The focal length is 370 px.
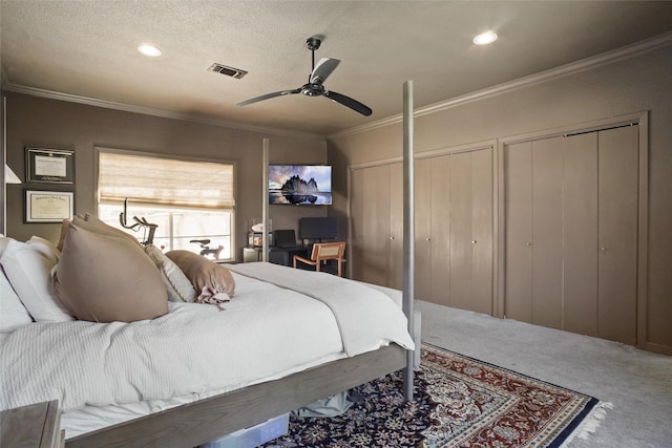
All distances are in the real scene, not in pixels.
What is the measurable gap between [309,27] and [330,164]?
3.61m

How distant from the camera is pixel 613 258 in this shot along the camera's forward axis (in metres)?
3.26

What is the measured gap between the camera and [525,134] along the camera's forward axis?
381 centimetres

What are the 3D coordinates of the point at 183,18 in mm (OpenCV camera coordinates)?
(-1087, -1464, 2605)

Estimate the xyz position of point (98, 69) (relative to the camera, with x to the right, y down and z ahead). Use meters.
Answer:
(-2.26, -1.46, 3.47)

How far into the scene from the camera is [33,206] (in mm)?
3996

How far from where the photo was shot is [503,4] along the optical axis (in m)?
2.46

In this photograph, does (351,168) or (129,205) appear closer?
(129,205)

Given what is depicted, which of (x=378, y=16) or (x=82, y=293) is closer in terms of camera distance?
(x=82, y=293)

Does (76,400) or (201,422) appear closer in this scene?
(76,400)

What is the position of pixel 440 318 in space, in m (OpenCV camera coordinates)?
(1.15, 1.04, 4.03)

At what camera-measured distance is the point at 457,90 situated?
4102mm

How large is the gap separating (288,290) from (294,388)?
23.5 inches

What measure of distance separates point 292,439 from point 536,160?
3457 millimetres

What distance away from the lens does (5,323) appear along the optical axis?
1.38 metres

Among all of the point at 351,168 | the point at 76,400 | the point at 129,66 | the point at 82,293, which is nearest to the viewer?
the point at 76,400

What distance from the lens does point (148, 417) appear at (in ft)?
4.34

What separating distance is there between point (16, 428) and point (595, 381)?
9.81 ft

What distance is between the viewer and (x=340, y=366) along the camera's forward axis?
1839 mm

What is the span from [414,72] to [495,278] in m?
2.39

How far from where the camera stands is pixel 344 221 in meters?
6.07

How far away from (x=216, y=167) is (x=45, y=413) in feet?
15.6

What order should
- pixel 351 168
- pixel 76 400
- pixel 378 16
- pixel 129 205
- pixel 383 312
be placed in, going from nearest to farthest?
pixel 76 400 → pixel 383 312 → pixel 378 16 → pixel 129 205 → pixel 351 168
